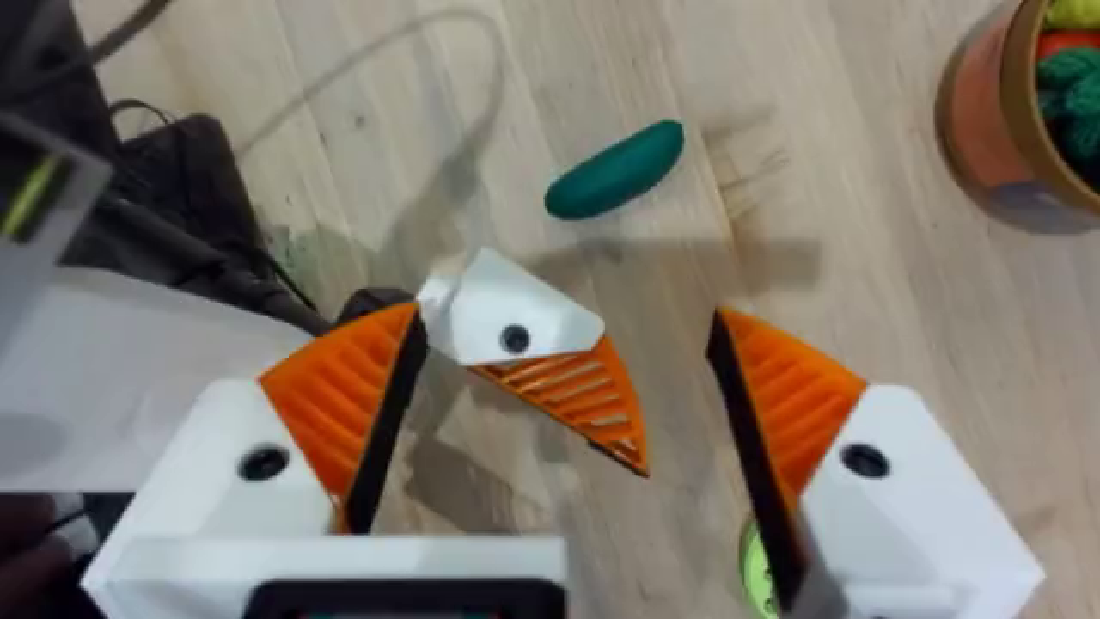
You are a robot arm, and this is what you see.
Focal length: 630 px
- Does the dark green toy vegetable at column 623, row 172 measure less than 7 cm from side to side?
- Yes
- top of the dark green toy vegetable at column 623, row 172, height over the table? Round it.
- Its top is 3 cm up.
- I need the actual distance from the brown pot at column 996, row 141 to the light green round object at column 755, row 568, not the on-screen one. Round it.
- Just about 27 cm.
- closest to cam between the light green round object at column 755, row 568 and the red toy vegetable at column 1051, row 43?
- The red toy vegetable, I think.
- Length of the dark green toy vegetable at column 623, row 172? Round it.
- Somewhere around 9 cm.
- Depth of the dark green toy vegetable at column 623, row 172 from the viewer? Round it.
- It's about 36 cm away.
